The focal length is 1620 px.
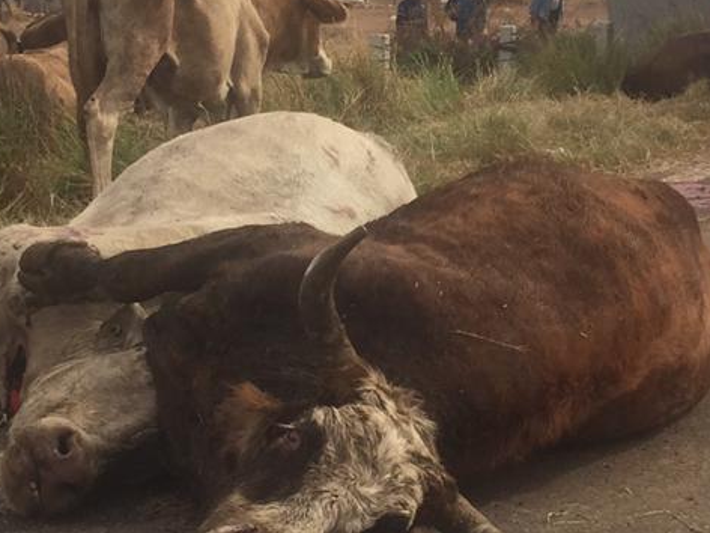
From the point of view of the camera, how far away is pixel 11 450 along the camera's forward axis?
13.8ft

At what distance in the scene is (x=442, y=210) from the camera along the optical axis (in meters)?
4.81

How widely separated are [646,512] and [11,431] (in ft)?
5.49

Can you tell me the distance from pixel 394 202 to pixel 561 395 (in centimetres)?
225

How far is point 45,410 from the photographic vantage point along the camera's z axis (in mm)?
4271

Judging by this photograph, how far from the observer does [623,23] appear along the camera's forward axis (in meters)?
19.3

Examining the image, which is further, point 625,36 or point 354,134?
point 625,36

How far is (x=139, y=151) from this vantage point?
9654 mm

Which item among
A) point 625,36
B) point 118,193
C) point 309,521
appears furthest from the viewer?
point 625,36

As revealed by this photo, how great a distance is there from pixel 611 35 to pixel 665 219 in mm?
12716

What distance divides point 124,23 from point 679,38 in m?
6.52

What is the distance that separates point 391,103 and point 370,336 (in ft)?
29.4

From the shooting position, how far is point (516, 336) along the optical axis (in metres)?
4.13

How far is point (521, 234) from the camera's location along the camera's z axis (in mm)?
4611

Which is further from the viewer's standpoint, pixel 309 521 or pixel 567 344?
pixel 567 344

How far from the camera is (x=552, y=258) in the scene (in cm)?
450

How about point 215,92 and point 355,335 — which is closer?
point 355,335

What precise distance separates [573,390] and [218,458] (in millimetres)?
1092

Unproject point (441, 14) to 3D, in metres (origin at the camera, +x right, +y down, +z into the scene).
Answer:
(1.93, -5.64, 35.93)

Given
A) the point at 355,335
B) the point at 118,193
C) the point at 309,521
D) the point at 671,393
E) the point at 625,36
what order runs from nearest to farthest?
1. the point at 309,521
2. the point at 355,335
3. the point at 671,393
4. the point at 118,193
5. the point at 625,36

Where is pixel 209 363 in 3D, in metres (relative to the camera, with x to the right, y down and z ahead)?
(-0.34, 0.23, 3.90)

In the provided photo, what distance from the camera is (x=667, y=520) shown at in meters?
4.21

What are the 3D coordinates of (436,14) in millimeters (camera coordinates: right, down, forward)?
(1839, -5651, 36029)
